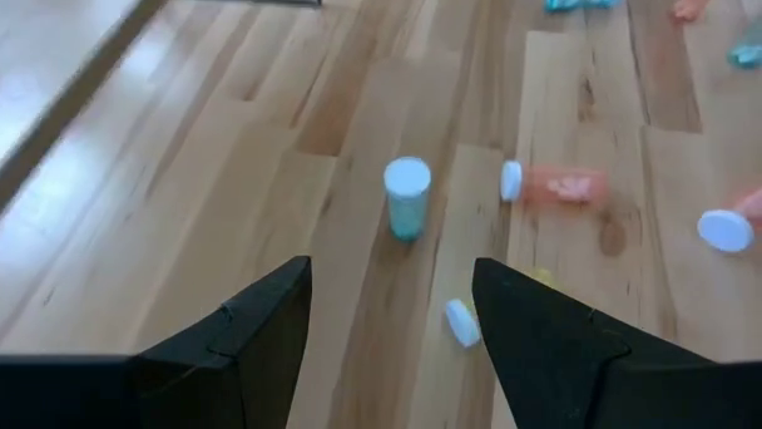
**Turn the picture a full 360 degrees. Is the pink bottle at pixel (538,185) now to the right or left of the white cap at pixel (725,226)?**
left

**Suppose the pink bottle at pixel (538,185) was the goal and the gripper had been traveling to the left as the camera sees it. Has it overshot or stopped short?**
overshot

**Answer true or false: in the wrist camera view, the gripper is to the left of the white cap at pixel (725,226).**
true

